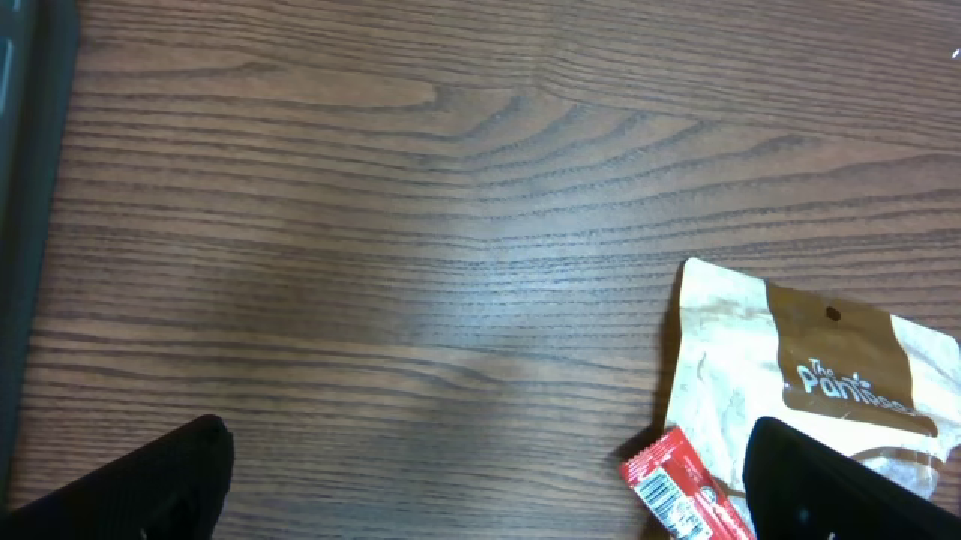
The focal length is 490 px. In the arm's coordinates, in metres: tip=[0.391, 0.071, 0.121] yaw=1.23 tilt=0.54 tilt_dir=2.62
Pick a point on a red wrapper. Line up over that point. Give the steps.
Red wrapper: at (665, 473)
Spot straight below the gripper: (450, 367)
Gap right in the image ≈ 0.094 m
Gap up in the image ≈ -0.045 m
Image right, in the arm's axes = (cos(yaw), sin(yaw)) = (cos(1.23), sin(1.23)) = (0.334, 0.942)
Image up, in the arm's axes = (-sin(yaw), cos(yaw)) = (-0.942, 0.334)
Move = gap right × image right + gap up × image up = 0.094 × (0.334, 0.942) + (-0.045) × (-0.942, 0.334) = (0.074, 0.074) m
New position = tip + move = (0.391, 0.071) + (0.074, 0.074) = (0.465, 0.145) m
Length of the move = √(0.074² + 0.074²) = 0.105 m
Lined up to begin with (within 0.02 m)? 0.105 ≥ 0.02, so no
